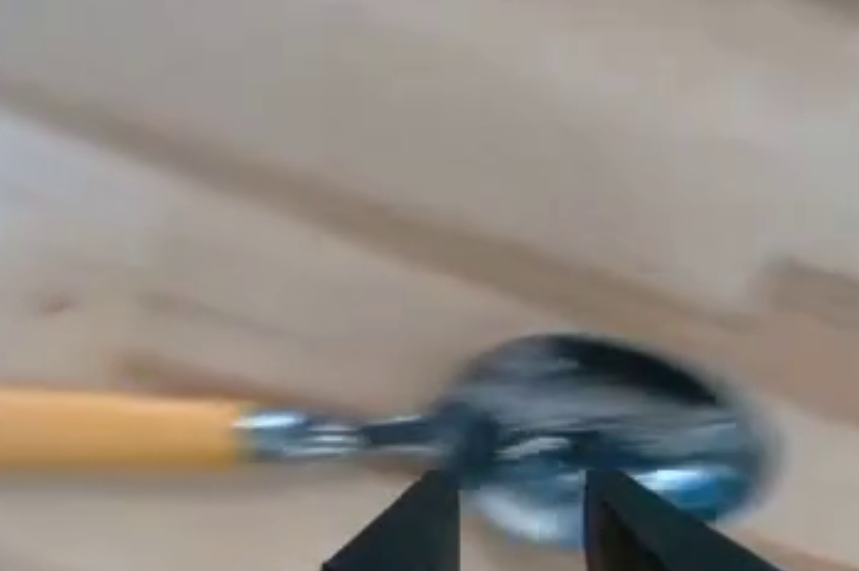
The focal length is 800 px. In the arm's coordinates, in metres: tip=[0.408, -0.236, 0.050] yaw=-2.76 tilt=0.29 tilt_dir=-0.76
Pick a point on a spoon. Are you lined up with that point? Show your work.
Spoon: at (491, 441)
Where the gripper would land: (541, 437)
Error right in the picture ≈ -0.009 m
Error up in the picture ≈ -0.002 m
Picture right, in the arm's axes = (cos(yaw), sin(yaw)) = (cos(-2.76), sin(-2.76)) = (-0.928, -0.372)
Picture up, in the arm's axes = (-sin(yaw), cos(yaw)) = (0.372, -0.928)
Move = error right * picture right + error up * picture up = -0.009 * (-0.928, -0.372) + (-0.002) * (0.372, -0.928) = (0.008, 0.005) m
Target = tip + move = (0.408, -0.236) + (0.008, 0.005) = (0.416, -0.231) m
Length of the move = sqrt(0.008^2 + 0.005^2) = 0.009 m
Lined up (within 0.02 m)? 0.009 < 0.02, so yes
